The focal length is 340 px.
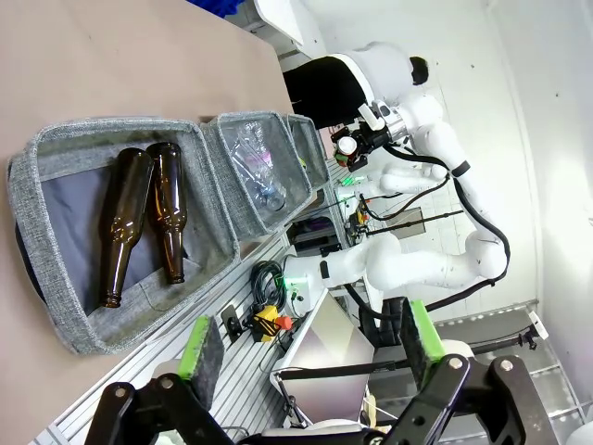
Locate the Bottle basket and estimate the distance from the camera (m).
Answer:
(56, 158), 0.305 m

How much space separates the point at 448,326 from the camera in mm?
3858

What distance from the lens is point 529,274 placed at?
3310 millimetres

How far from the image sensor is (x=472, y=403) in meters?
0.088

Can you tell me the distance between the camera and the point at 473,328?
3589mm

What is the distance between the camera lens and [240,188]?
1.740ft

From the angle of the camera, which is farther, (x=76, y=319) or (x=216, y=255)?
(x=216, y=255)

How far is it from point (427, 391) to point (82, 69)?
19.46 inches

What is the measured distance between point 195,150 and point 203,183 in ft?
0.164

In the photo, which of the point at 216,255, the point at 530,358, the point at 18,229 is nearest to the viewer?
the point at 18,229

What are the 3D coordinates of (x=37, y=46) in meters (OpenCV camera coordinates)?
(-0.319, -0.222, 0.276)

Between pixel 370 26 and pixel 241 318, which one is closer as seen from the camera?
pixel 241 318

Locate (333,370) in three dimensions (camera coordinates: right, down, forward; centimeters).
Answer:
(8.2, 32.1, 70.6)

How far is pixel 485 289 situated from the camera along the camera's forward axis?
357.5 cm

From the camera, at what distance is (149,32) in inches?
19.28

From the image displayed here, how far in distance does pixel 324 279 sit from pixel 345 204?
3.947ft

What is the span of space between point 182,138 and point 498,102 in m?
3.409

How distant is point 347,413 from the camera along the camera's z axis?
981mm
